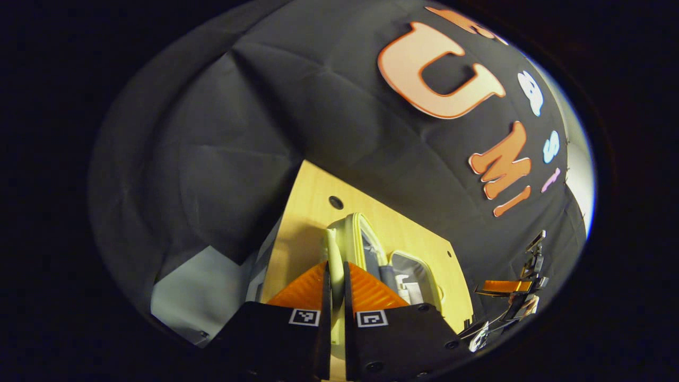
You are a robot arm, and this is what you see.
Q: Compute the depth of the surface at (394, 137) in camera coordinates. [cm] Round it. Use a full sentence.
A: In camera coordinates, the surface at (394, 137) has a depth of 45 centimetres.
Q: Give me the range from the camera to the surface at (441, 113). [cm] Round it. Use a full sentence.
A: Judging by eye, the surface at (441, 113) is 36 centimetres from the camera.
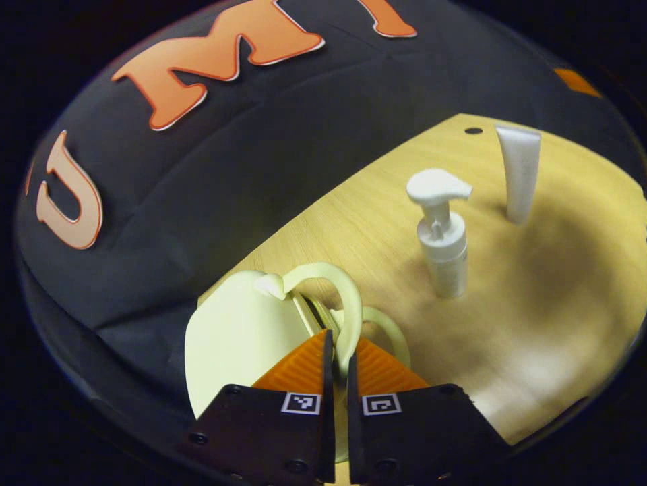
Q: Compute the depth of the surface at (418, 327) in camera coordinates. [cm] Round it. Use a full sentence.
A: In camera coordinates, the surface at (418, 327) has a depth of 24 centimetres.
Q: Give me the range from the camera to the surface at (495, 340). [cm] Round it. Use a full sentence.
A: Judging by eye, the surface at (495, 340) is 16 centimetres from the camera.
